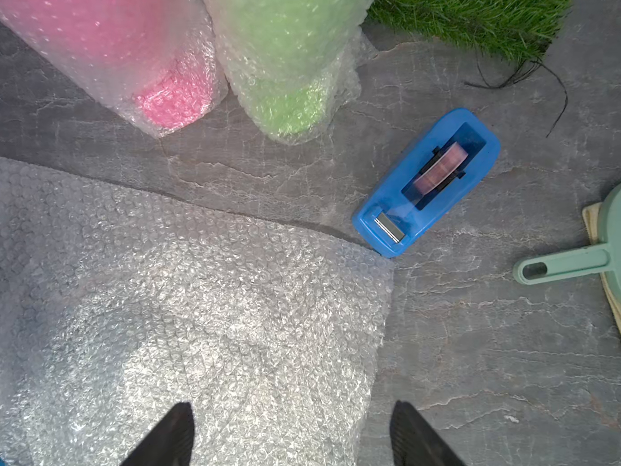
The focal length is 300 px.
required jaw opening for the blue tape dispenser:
2 inches.
